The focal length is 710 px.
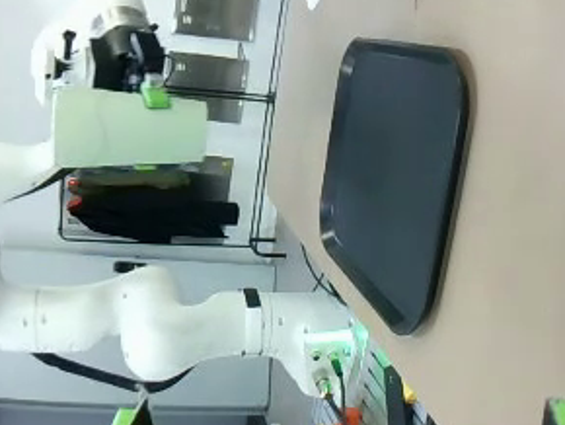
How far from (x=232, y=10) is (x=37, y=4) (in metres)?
1.299

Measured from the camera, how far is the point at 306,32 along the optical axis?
3.595 ft

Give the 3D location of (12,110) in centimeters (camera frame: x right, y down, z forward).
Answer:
(-178.8, -67.5, 443.9)

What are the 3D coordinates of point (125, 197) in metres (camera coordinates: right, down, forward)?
(-1.007, -0.095, 4.481)

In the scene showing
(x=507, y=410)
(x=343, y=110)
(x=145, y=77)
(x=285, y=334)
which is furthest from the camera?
(x=285, y=334)

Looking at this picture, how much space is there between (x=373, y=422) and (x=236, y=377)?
4441 millimetres

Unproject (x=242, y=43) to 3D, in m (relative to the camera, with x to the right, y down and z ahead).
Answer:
(-0.274, -1.122, 4.642)

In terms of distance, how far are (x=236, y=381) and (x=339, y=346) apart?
14.539 feet

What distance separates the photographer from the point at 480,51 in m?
0.548

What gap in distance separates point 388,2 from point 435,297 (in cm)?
34.4

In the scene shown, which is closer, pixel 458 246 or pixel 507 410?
pixel 507 410

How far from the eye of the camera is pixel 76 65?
79.9 cm

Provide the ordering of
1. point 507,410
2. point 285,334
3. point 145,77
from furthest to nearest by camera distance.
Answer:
point 285,334
point 145,77
point 507,410

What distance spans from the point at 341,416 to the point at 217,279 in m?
3.765

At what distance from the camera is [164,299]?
1.107 meters

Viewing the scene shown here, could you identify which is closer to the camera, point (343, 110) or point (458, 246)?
point (458, 246)

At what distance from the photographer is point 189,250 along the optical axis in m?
4.750

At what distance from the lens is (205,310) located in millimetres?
1135

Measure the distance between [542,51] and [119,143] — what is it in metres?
0.446

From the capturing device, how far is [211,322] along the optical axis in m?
1.128

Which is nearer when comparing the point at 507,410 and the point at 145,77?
the point at 507,410

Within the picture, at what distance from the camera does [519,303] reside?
18.71 inches

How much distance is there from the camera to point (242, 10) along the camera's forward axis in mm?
4609
